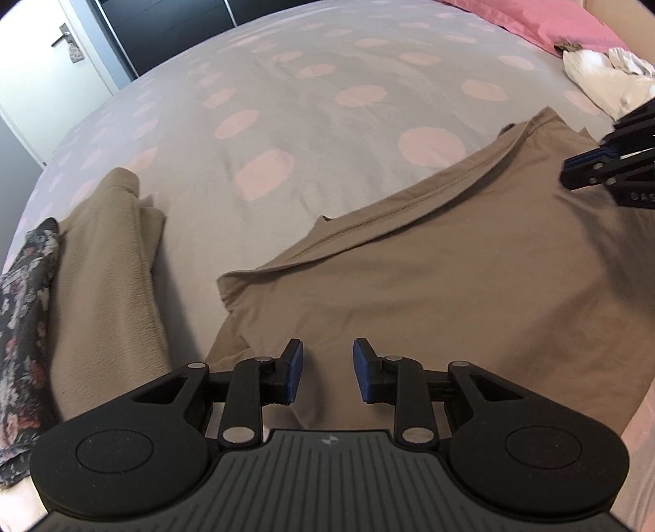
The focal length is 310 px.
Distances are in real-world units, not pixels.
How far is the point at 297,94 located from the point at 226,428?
0.465m

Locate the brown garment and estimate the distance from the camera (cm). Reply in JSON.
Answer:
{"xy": [430, 278], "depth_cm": 20.3}

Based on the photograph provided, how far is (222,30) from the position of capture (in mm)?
1554

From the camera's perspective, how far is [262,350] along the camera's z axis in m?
0.184

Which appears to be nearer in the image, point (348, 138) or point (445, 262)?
point (445, 262)

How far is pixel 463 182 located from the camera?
0.238 meters

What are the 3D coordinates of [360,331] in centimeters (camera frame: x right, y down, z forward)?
(2.0, 3.7, 18.9)

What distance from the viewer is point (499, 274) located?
19.7cm

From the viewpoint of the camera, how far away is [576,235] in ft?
0.640

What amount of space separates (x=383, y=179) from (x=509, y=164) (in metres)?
0.129

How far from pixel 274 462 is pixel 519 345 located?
0.173 metres

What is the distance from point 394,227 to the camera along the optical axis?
221mm

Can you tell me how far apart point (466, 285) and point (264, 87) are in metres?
0.468

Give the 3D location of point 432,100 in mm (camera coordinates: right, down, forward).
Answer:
(137, -229, 342)

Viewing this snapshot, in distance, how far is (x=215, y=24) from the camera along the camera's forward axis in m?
1.495

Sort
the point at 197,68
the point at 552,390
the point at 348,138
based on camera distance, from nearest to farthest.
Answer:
the point at 552,390 < the point at 348,138 < the point at 197,68

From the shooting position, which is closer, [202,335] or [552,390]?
[552,390]

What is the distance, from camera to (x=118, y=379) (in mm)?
153
